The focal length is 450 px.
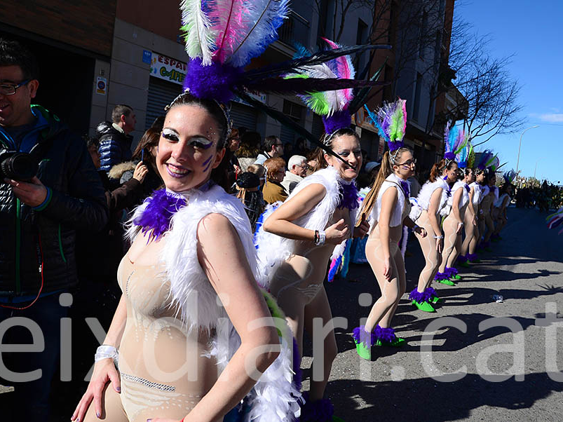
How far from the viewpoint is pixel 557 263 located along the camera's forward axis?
38.7ft

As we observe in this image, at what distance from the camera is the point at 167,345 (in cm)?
148

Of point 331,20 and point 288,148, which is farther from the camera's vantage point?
point 331,20

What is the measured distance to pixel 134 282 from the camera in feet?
4.92

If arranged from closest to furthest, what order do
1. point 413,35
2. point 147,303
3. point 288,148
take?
1. point 147,303
2. point 288,148
3. point 413,35

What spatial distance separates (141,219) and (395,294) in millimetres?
3244

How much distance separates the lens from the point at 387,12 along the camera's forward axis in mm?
18863

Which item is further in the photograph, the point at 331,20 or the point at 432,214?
the point at 331,20

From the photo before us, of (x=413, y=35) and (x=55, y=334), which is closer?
(x=55, y=334)

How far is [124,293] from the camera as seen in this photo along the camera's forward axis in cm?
161

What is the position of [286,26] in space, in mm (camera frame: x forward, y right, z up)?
(14114, 149, 5748)

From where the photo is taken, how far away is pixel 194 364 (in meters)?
1.47

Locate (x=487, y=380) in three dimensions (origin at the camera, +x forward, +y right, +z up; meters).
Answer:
(4.25, 1.91, -1.57)

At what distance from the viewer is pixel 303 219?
305 centimetres

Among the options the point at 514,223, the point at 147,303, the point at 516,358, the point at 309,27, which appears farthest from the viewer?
the point at 514,223

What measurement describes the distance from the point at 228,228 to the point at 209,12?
0.77 meters

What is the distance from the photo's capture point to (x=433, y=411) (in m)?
3.56

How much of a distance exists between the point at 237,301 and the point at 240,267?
10 centimetres

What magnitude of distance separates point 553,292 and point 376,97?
14600mm

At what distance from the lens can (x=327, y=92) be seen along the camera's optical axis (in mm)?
3225

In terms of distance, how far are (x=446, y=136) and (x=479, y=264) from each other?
134 inches

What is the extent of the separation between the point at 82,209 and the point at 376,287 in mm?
5873

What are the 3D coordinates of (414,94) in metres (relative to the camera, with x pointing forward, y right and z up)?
(25.92, 7.53, 6.64)
